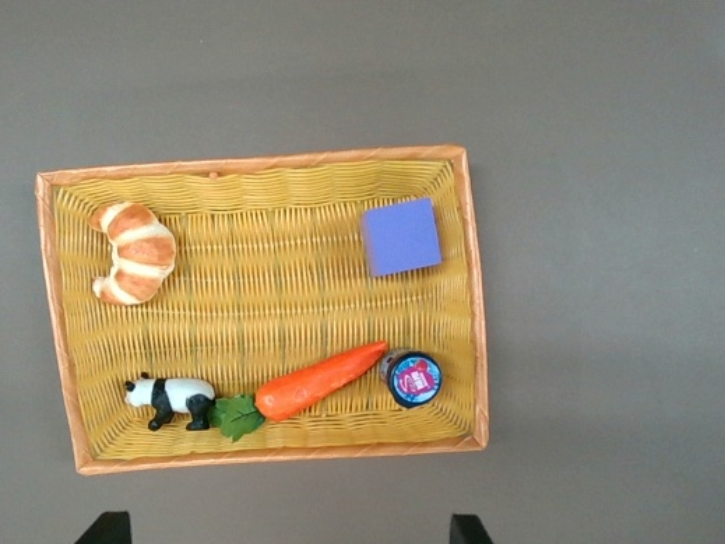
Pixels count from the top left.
What's the camera depth reading for the basket? Answer in centimeters. Round it. Digits only.
56
How wide does the basket measure? Answer in centimeters. Round it. Digits only.
28
Along whichever side is longest, how long is the basket? Answer in centimeters. Round it. Digits only.
40
